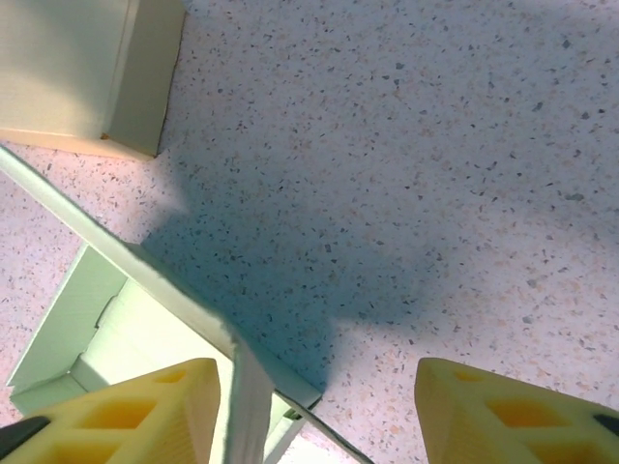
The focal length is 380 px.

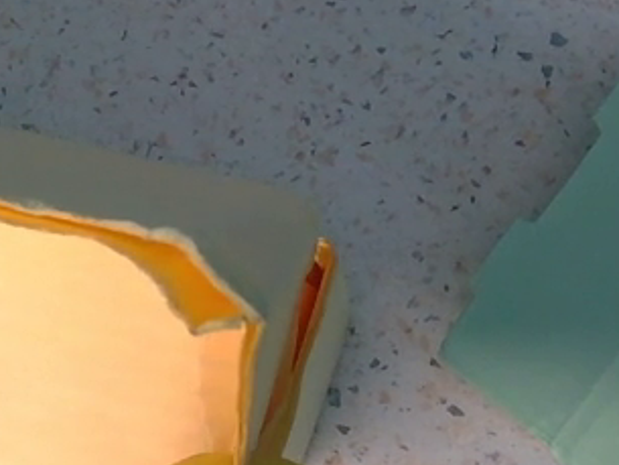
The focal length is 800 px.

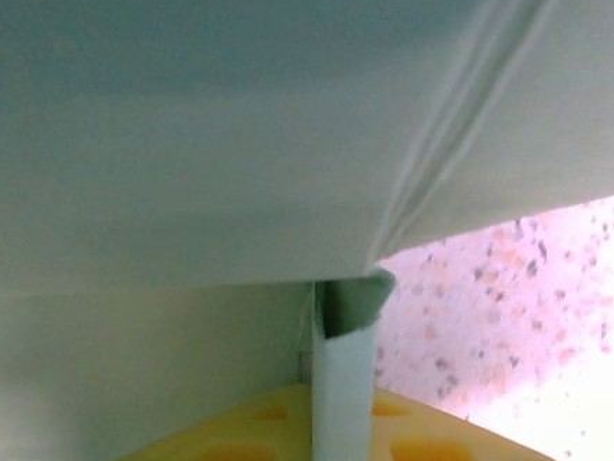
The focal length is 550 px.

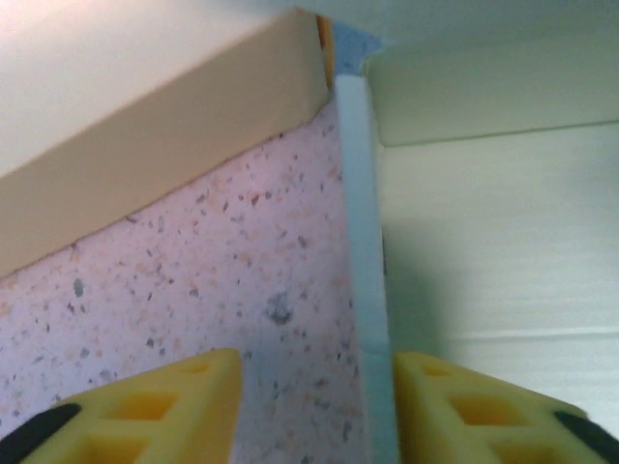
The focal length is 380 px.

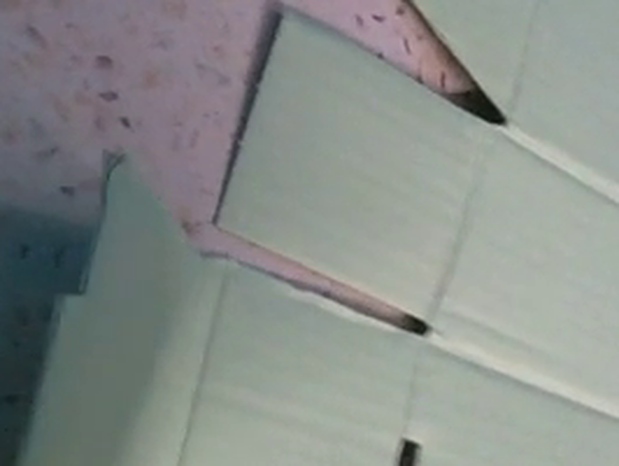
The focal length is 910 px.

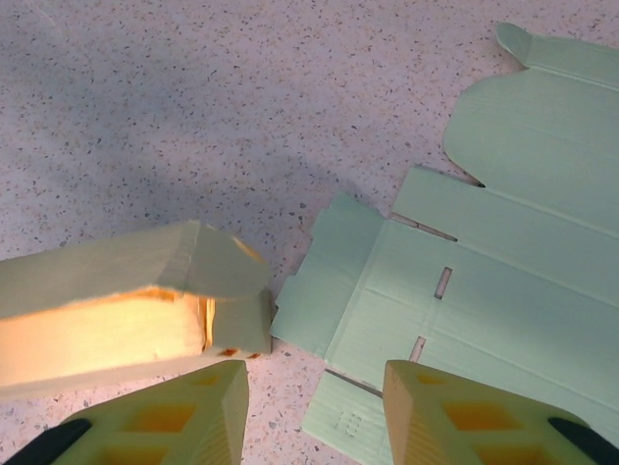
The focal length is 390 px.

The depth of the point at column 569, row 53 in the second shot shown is 20.5cm.
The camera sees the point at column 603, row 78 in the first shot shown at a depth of 17.3cm.
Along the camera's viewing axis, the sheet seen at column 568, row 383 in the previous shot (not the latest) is 17.6cm out.
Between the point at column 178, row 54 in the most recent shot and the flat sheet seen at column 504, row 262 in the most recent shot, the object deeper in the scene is the point at column 178, row 54 in the most recent shot.
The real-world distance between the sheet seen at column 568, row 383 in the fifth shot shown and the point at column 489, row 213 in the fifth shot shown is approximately 3.9cm.
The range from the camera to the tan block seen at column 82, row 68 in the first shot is 21.8cm.
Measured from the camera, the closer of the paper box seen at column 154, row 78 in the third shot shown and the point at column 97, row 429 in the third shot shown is the paper box seen at column 154, row 78 in the third shot shown.
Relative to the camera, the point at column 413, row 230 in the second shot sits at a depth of 20.1cm.
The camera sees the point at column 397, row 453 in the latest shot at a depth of 8.1cm.
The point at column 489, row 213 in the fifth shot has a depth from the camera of 16.3cm.
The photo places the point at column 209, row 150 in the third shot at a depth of 8.0cm.
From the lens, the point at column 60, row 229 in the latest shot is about 27.2cm away.
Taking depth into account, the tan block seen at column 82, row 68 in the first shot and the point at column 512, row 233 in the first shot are 25.1cm apart.
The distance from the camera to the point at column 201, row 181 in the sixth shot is 27.3cm.
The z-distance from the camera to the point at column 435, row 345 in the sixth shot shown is 21.8cm.
